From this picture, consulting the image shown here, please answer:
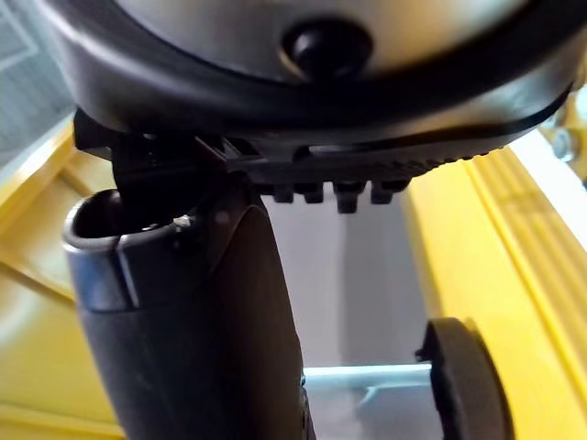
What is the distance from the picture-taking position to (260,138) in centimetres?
6.6

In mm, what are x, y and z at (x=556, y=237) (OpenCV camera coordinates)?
(168, 8, 181)

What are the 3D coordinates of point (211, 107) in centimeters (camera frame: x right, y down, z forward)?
(-1.8, -2.4, 5.6)

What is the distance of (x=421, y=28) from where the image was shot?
0.047m

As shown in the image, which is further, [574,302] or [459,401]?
[459,401]

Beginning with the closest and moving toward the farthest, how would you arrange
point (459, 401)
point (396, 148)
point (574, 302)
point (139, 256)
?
point (139, 256) → point (396, 148) → point (574, 302) → point (459, 401)

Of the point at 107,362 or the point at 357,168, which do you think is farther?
the point at 357,168

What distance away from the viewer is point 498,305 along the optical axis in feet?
0.711

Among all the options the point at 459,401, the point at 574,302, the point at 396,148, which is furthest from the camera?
the point at 459,401

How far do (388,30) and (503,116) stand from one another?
1.37 inches

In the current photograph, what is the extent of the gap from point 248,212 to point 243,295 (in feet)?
0.066

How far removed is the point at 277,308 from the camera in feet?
0.255

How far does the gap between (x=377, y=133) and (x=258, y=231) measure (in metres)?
0.037

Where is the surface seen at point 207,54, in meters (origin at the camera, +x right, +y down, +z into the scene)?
(-0.017, -0.031, 0.050)

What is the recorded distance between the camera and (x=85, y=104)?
2.39 inches

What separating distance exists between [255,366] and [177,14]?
7.3 cm

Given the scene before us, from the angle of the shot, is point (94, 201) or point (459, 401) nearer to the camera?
point (94, 201)

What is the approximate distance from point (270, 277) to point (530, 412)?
222 mm

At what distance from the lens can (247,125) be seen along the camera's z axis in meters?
0.060

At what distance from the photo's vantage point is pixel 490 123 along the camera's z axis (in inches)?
2.46

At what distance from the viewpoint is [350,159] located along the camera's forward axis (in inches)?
3.11

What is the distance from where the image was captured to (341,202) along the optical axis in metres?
0.133

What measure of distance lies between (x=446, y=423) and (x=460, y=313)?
10.4 cm
